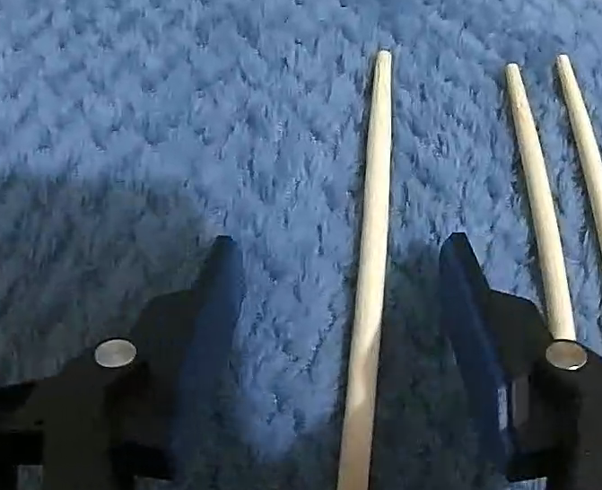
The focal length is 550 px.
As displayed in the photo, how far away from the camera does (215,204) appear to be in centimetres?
13.6

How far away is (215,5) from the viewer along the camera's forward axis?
0.535ft

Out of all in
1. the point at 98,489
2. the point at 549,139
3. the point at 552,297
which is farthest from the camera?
the point at 549,139

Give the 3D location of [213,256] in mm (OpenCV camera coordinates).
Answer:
(-18, 3, 112)

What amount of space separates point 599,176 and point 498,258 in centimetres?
4.1

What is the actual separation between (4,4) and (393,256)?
5.98 inches

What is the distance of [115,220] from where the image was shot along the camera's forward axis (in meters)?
0.132

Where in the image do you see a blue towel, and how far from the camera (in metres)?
(24,44), 0.152 metres

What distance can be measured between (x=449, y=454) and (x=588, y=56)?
0.139 m

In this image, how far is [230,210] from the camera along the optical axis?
136mm

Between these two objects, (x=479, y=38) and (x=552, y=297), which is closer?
(x=552, y=297)

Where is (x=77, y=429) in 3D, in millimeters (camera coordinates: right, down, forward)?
(-30, 27, 69)

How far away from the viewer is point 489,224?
0.452ft

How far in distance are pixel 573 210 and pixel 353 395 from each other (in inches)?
3.12

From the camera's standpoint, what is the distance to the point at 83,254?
5.04 inches

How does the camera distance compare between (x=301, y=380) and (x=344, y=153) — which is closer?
(x=301, y=380)

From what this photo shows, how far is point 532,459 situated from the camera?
0.069 metres

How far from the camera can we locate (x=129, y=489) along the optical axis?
6.6 cm
